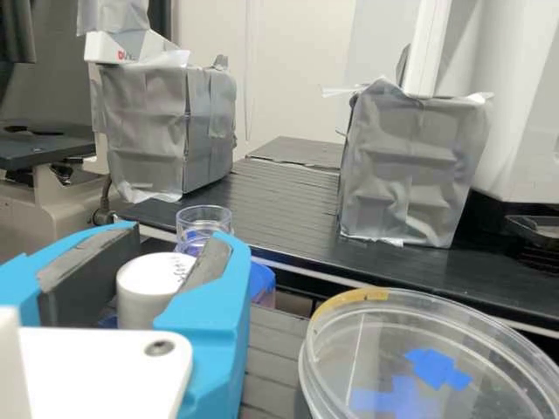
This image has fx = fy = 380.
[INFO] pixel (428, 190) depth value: 11.5 inches
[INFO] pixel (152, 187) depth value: 14.3 inches
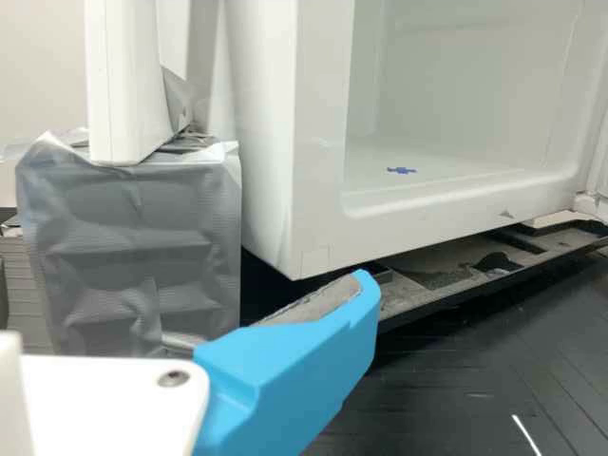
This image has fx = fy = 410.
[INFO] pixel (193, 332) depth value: 8.6 inches
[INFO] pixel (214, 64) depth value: 10.6 inches
